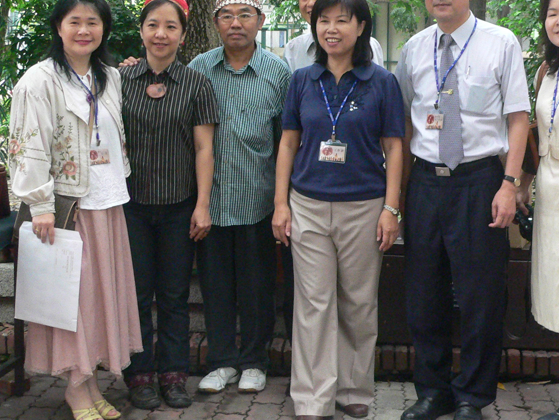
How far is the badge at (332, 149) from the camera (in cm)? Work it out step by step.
Edges: (319, 149), (346, 152)
Actual span: about 9.7 cm
Span in pixels = sqrt((346 - 319)^2 + (152 - 149)^2) = 27 px
Focal length: about 920 px
Depth = focal length * actual span / span in pixels = 920 * 9.7 / 27 = 330.5 cm
